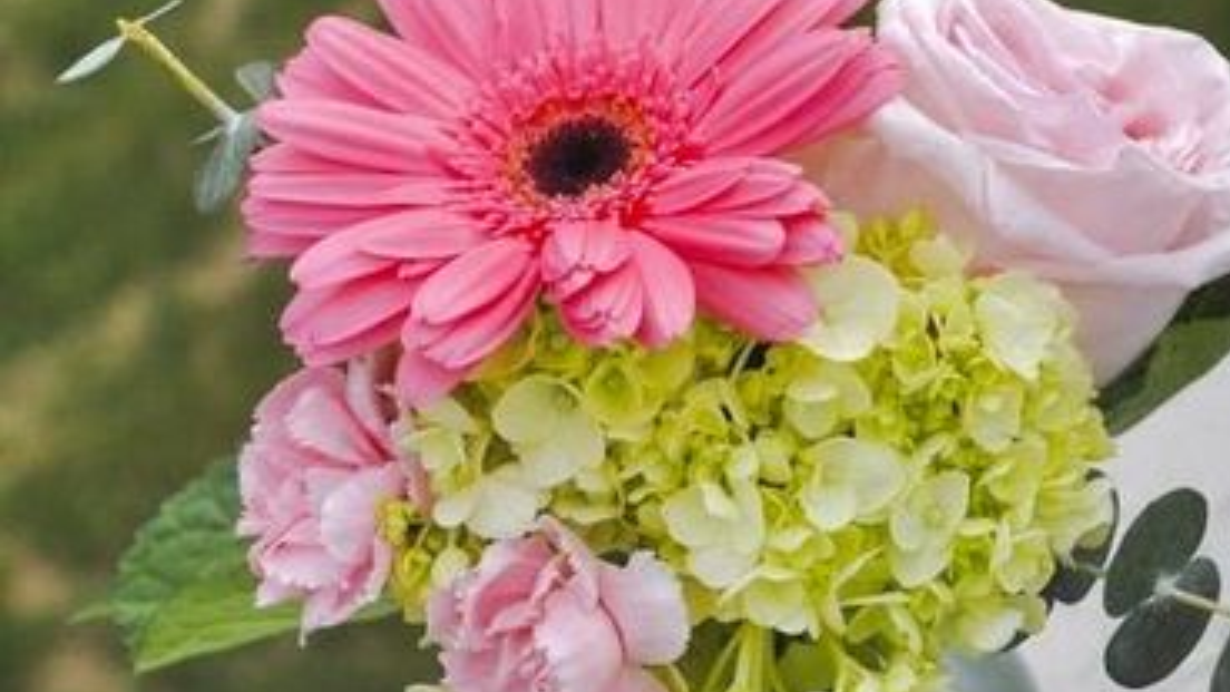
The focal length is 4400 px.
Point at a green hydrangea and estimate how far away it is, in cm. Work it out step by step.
Pixel: (797, 506)
Edges: (402, 573), (1104, 452)
Apparent size = sqrt((1104 - 402)^2 + (573 - 452)^2) = 712 px
Physical size ≈ 10.3 cm
Distance = focal length * physical size / apparent size = 4400 * 10.3 / 712 = 63.7 cm
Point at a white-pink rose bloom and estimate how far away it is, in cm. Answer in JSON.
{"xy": [1064, 152], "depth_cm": 64.6}
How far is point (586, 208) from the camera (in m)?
0.624
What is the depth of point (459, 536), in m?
0.646
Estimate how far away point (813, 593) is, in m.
0.638
